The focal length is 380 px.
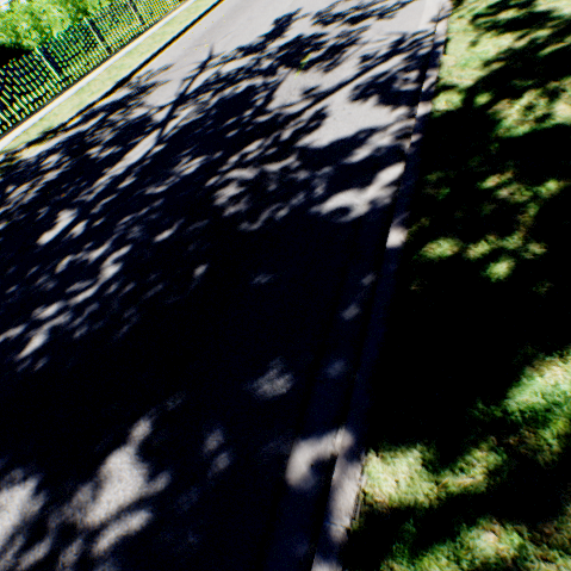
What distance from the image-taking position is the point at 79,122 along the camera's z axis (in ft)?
33.2

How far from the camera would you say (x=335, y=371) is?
8.89ft

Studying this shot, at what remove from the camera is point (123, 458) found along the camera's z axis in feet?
9.59

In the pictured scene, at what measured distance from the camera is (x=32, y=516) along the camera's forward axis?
289 centimetres

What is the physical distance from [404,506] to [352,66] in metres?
6.55

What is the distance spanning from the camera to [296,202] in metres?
4.30

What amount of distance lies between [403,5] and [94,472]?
912 cm

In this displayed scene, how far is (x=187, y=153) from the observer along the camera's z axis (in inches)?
249

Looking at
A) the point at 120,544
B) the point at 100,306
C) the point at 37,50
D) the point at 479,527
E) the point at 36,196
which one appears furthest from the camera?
the point at 37,50

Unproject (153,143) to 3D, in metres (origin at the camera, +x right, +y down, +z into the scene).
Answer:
(-2.34, -2.56, 7.18)

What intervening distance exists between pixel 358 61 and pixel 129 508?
6.85 meters

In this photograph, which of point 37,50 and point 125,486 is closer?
point 125,486

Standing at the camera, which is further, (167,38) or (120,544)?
(167,38)

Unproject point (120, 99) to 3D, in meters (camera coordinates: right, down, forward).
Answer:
(-4.12, -4.73, 10.22)

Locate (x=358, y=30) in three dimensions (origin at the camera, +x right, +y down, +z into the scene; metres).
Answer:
(1.46, -4.98, 7.42)

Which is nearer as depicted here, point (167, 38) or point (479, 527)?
point (479, 527)

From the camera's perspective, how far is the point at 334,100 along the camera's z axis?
5.69 m

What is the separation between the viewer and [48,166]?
851 cm

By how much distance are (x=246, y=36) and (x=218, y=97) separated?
3.79 meters

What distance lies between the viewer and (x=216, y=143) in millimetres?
6171

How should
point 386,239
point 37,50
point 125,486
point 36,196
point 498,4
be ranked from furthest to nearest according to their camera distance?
point 37,50 → point 36,196 → point 498,4 → point 386,239 → point 125,486

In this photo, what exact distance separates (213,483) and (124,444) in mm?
896

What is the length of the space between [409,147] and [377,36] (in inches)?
165
